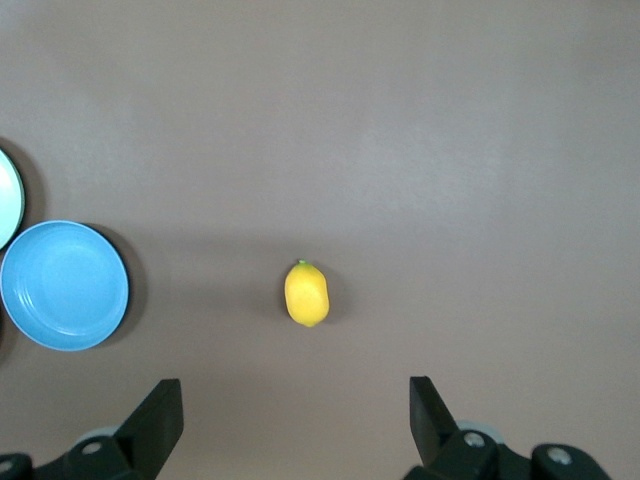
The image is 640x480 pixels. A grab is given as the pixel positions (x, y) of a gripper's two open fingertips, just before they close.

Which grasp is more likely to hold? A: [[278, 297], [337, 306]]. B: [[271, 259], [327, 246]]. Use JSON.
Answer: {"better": "A", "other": "misses"}

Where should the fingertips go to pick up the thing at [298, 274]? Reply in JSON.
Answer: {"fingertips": [[280, 297], [335, 288]]}

